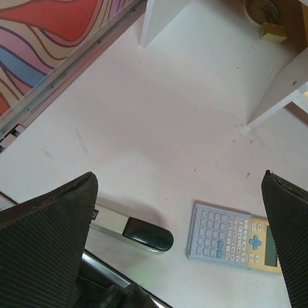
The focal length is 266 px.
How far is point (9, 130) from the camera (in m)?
0.409
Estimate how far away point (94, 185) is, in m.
0.144
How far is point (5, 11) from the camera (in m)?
0.309
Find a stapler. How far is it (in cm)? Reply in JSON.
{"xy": [131, 230], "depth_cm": 33.1}
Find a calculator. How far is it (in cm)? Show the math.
Location: (236, 238)
Edges: (232, 266), (241, 213)
Apparent span = √((241 − 232)² + (266 − 213)²) = 54 px
True span ≈ 7.9 cm
Depth = focal length × true span / apparent span = 266 × 7.9 / 54 = 38.9 cm
